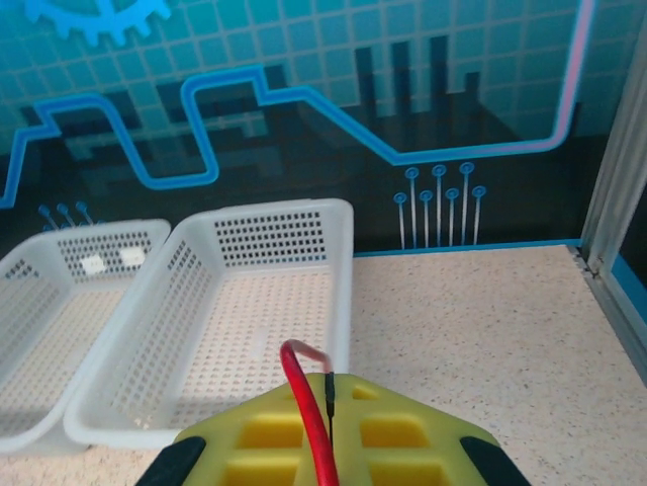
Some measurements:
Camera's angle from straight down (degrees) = 53
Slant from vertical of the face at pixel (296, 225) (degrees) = 13
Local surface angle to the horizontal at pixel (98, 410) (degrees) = 73
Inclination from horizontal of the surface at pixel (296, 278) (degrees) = 2
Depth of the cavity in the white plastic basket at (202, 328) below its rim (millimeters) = 99
